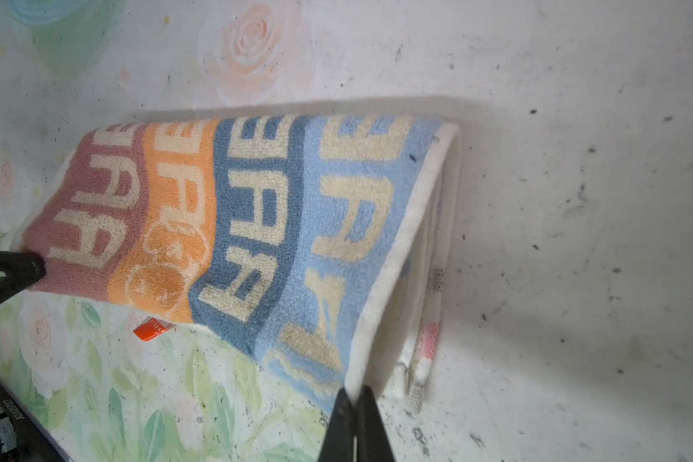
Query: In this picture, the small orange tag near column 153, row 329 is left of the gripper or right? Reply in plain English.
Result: I'd say left.
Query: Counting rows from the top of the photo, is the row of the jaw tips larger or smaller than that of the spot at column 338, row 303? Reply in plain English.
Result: The row number is larger for the jaw tips.
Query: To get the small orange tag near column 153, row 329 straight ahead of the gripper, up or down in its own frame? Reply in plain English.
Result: Move down.
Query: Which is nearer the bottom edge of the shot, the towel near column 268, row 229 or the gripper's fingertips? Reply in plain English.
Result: The gripper's fingertips are closer to the bottom edge than the towel near column 268, row 229.
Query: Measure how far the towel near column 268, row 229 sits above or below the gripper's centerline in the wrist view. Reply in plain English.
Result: You need 2.3 centimeters up.
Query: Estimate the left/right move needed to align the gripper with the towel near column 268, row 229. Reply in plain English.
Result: Roughly 4.5 centimeters left for the towel near column 268, row 229.
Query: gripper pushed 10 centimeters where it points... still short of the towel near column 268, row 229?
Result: Nope.
